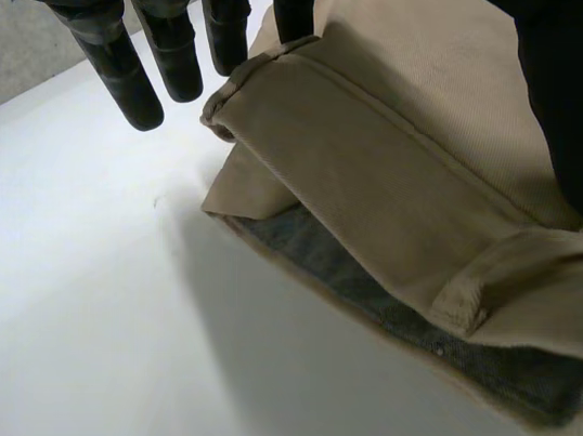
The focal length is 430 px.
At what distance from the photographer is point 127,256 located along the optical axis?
14.41 inches

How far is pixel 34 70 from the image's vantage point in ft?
2.022

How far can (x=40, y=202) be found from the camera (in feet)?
1.441

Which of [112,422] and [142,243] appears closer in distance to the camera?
[112,422]

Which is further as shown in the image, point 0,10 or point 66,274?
point 0,10

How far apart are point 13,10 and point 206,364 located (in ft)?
1.852

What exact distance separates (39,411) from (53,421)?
15 millimetres

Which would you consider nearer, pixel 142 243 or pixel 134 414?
pixel 134 414

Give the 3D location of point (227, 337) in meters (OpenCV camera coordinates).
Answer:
(-0.045, 0.083, 0.298)

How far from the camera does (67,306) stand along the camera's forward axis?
0.348 metres

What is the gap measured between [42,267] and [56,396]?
0.417ft

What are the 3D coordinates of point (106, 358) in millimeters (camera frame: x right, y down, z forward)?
(-133, 102, 310)

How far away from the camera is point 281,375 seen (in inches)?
10.69

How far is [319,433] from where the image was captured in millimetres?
244

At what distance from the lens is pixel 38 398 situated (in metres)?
0.302

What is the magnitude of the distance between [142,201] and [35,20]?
37.6 centimetres

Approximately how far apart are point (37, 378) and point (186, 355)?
11.5 centimetres

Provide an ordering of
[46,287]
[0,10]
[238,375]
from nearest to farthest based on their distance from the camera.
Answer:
1. [238,375]
2. [46,287]
3. [0,10]

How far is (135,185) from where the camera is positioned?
1.386 feet

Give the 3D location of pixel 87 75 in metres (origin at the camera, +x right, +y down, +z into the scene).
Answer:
(-0.278, -0.195, 0.593)

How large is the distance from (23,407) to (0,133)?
1.271ft

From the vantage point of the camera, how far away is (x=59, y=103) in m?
0.562

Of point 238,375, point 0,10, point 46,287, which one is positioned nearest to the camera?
point 238,375
